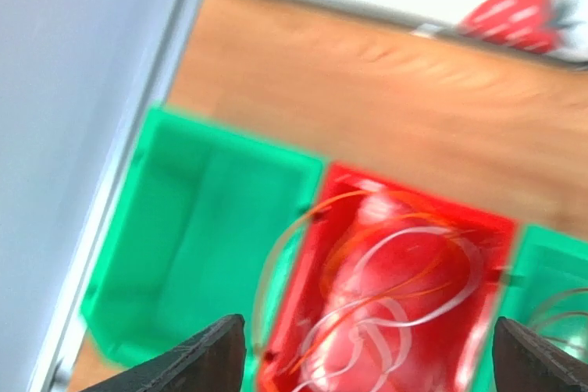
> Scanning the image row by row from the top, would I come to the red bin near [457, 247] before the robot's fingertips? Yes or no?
Yes.
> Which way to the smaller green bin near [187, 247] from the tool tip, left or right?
Going by the photo, left.
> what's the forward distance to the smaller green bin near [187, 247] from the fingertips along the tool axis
Something like 18.1 centimeters.
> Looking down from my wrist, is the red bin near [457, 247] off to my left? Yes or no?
no
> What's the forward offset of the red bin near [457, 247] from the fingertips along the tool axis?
16.9 centimeters ahead.
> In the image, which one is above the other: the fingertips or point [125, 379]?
In the image, the fingertips are above point [125, 379].
